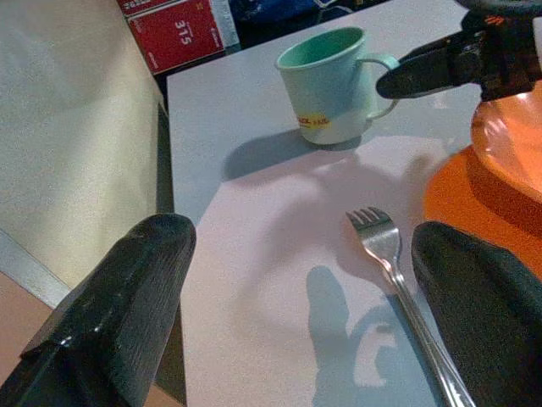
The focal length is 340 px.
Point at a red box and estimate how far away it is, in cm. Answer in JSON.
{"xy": [178, 33], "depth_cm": 65.7}
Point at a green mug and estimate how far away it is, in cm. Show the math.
Pixel: (326, 75)
Opposite edges: (291, 103), (398, 62)
Size in the image = √((398 - 291)² + (103 - 62)²) = 115 px
Physical size ≈ 9.9 cm
Distance from the camera = focal length · physical size / size in the image = 340 · 9.9 / 115 = 29.3 cm
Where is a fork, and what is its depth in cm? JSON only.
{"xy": [377, 231], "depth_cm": 23.7}
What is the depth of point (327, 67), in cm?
27.5
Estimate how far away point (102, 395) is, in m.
0.060
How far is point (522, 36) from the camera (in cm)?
19.6
